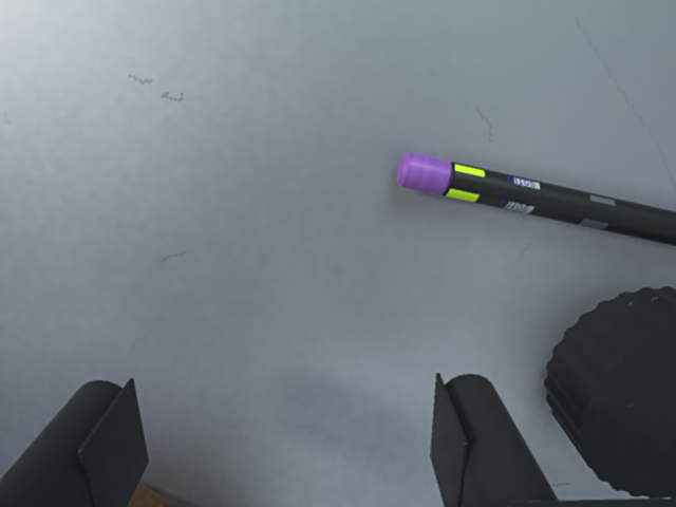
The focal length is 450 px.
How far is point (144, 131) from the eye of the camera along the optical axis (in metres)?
0.10

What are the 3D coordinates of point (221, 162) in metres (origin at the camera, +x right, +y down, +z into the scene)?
(-0.028, -0.022, 0.105)

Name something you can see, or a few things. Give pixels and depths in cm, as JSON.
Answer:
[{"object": "pen", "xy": [537, 198], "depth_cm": 10.1}, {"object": "cap", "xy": [621, 391], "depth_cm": 10.5}]

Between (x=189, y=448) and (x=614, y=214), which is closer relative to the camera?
(x=614, y=214)

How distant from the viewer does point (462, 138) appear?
10.4 centimetres

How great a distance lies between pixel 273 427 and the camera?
0.430 ft

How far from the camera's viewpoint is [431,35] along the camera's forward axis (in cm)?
9.7

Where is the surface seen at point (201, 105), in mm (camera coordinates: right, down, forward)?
(-31, -34, 101)

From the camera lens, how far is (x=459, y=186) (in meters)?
0.10

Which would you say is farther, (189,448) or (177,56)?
(189,448)

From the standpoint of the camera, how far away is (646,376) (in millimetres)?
104

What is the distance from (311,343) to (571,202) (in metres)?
0.07

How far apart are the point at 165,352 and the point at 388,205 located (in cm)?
7.2

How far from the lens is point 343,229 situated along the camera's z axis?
111 millimetres

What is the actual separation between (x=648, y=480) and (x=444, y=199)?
9.0 cm

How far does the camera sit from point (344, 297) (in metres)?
0.12

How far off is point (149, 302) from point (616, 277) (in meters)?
0.12
